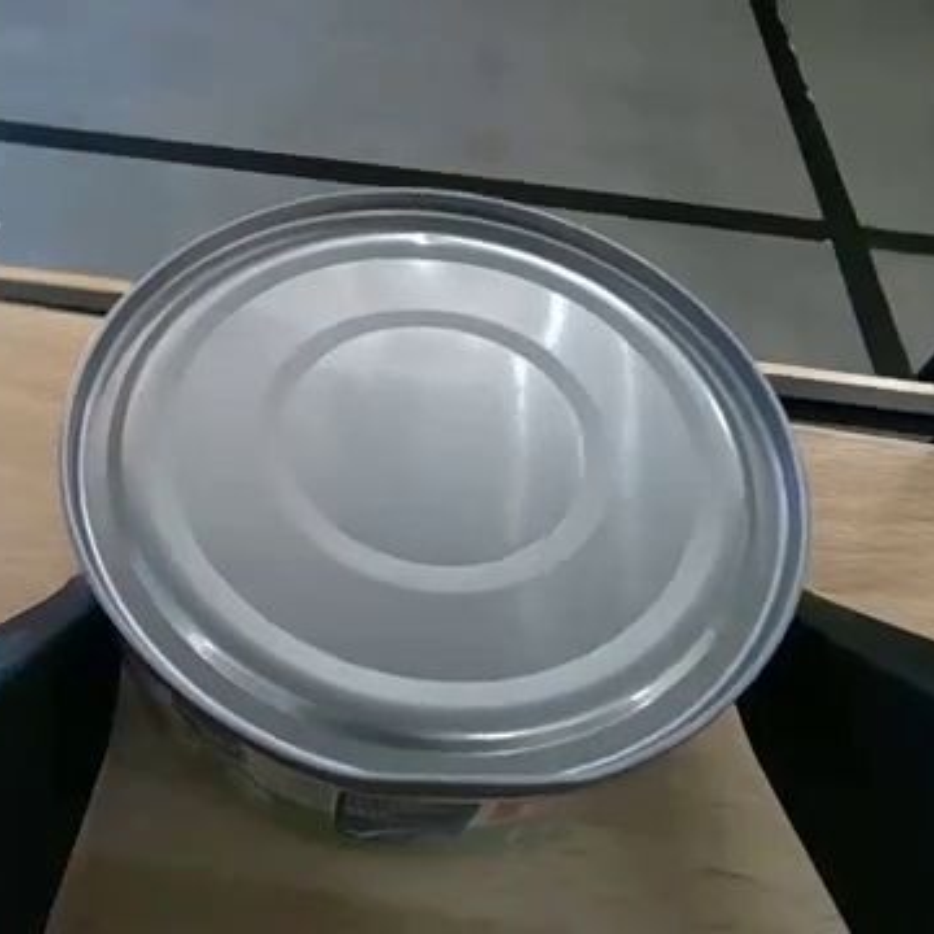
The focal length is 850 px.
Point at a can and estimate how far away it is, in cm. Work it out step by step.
Position in the image: (437, 514)
Endpoints: (64, 483), (805, 510)
Span in the image = √((805 − 64)² + (510 − 483)²) = 741 px
Real span ≈ 8.0 cm
Depth = focal length × real span / span in the image = 850 × 8.0 / 741 = 9.2 cm
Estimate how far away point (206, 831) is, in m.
0.103
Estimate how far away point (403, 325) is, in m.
0.104
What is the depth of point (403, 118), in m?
1.481
